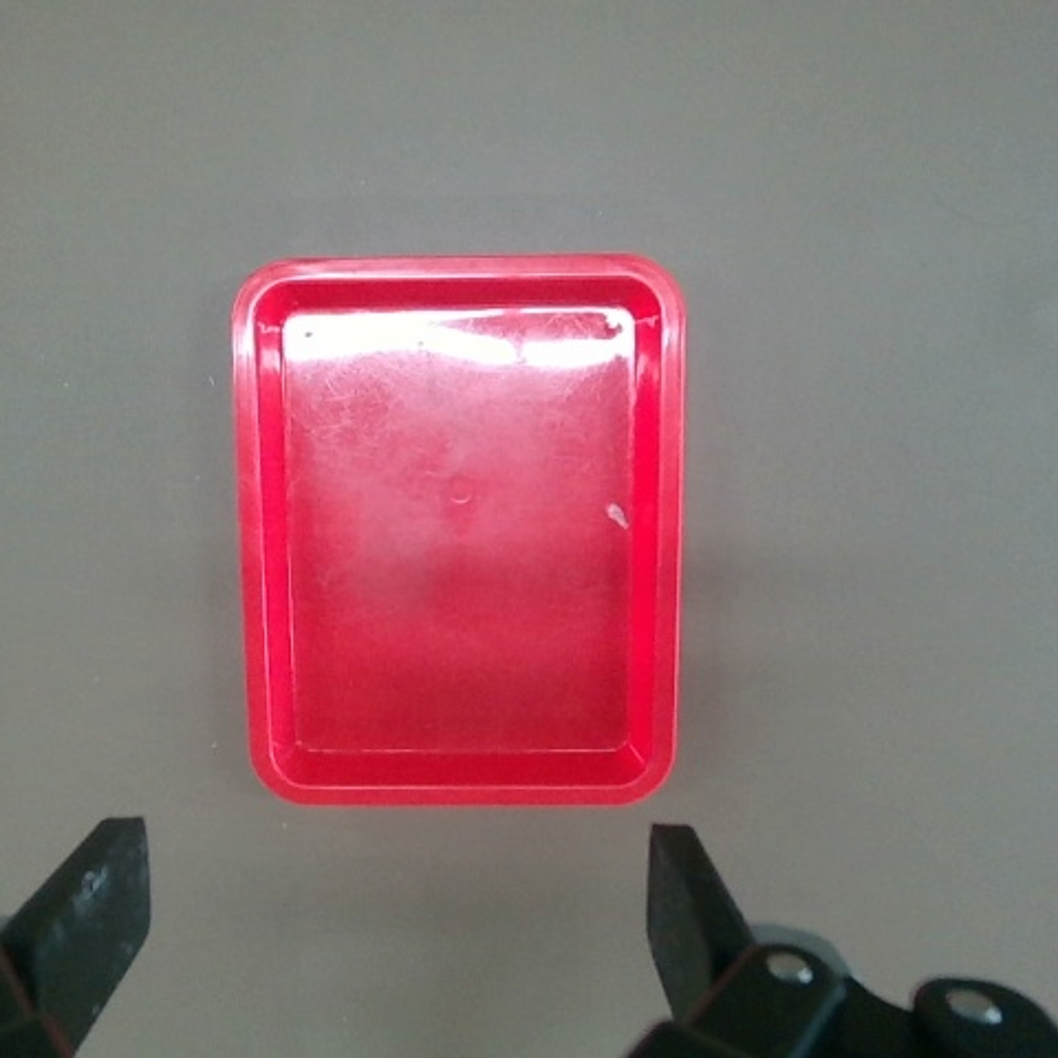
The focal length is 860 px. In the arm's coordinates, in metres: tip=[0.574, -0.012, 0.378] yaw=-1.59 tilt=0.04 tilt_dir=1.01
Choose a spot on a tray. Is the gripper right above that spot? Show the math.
Tray: pixel (459, 554)
Going straight down, the gripper lands at: (461, 568)
Error right in the picture ≈ -0.001 m
Error up in the picture ≈ 0.009 m
Picture right, in the arm's axes = (cos(yaw), sin(yaw)) = (cos(-1.59), sin(-1.59)) = (-0.019, -1.000)
Picture up, in the arm's axes = (-sin(yaw), cos(yaw)) = (1.000, -0.019)
Move = error right × picture right + error up × picture up = -0.001 × (-0.019, -1.000) + 0.009 × (1.000, -0.019) = (0.009, 0.001) m
Goal = tip + move = (0.574, -0.012) + (0.009, 0.001) = (0.583, -0.011) m
Length of the move = √(0.009² + 0.001²) = 0.009 m
Lined up (within 0.02 m)? 0.009 < 0.02, so yes
